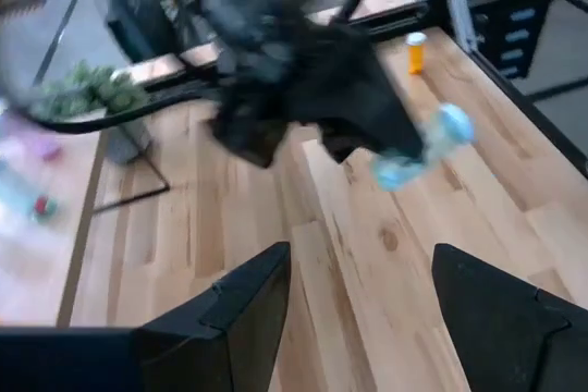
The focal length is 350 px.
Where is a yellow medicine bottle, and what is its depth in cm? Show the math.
Pixel: (417, 37)
Endpoints: (416, 33), (416, 73)
Size in the image = 73 - 33 = 40 px
Real size ≈ 6.2 cm
Depth = focal length · real size / size in the image = 350 · 6.2 / 40 = 54.2 cm
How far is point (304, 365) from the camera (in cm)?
34.7
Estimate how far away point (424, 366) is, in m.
0.332
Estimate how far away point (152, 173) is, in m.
0.537
